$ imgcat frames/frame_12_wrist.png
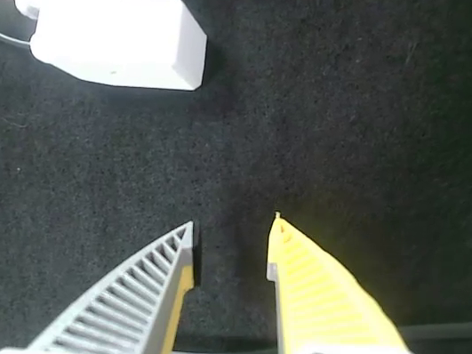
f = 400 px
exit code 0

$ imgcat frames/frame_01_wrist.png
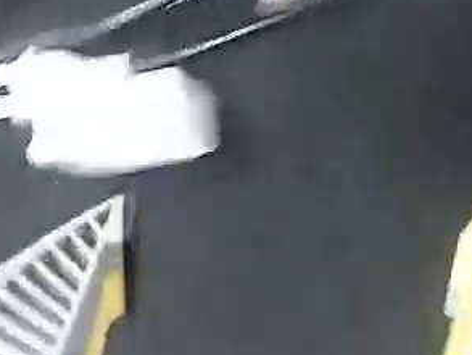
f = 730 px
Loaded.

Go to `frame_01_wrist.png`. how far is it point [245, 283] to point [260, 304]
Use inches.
0.3 in
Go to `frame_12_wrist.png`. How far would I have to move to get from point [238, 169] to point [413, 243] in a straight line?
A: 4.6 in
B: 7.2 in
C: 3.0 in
C
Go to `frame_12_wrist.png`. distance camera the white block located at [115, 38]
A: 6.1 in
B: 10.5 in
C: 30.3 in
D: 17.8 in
A
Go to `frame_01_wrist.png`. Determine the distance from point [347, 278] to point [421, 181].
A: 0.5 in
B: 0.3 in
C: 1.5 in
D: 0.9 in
C
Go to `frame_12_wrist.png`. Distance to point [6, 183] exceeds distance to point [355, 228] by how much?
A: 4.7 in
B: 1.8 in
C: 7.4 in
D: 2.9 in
B
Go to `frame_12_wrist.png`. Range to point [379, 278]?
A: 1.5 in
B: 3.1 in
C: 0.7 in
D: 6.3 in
D
